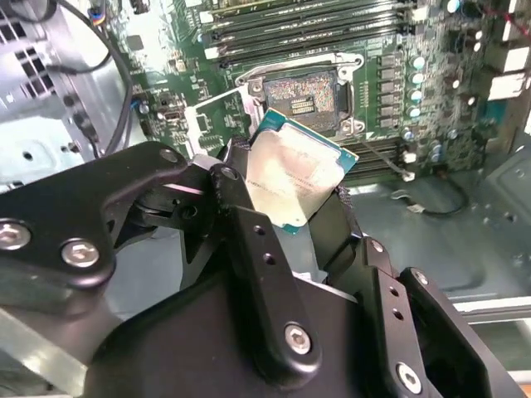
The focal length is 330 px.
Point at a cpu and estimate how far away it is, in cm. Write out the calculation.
Pixel: (298, 176)
Edges: (249, 152), (328, 196)
Size in pixels = sqrt((328 - 249)**2 + (196 - 152)**2) = 90 px
Real size ~ 4.1 cm
Distance = focal length * real size / size in pixels = 330 * 4.1 / 90 = 15.0 cm
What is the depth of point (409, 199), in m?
0.299
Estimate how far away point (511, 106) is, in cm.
25.6
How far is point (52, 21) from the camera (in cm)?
25.7
